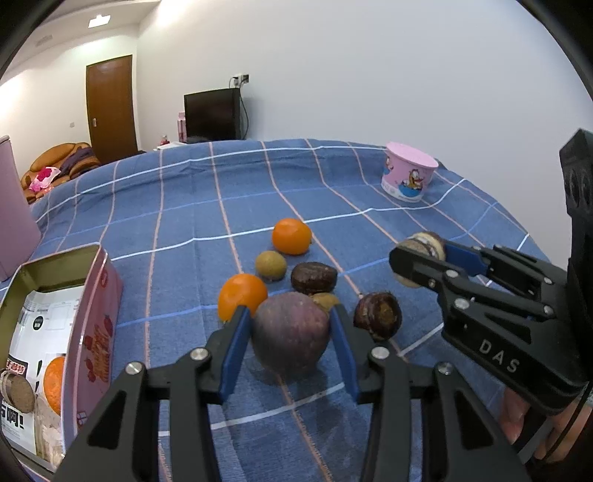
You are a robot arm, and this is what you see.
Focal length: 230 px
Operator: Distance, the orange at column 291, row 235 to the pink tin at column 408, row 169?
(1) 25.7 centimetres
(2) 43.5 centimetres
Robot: (1) 25.7 centimetres
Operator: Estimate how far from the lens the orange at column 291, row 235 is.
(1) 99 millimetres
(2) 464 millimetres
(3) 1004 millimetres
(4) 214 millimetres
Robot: (4) 214 millimetres
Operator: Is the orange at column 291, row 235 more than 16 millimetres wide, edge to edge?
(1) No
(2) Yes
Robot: (2) Yes
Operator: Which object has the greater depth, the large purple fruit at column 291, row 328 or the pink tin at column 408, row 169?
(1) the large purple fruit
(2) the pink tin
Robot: (2) the pink tin
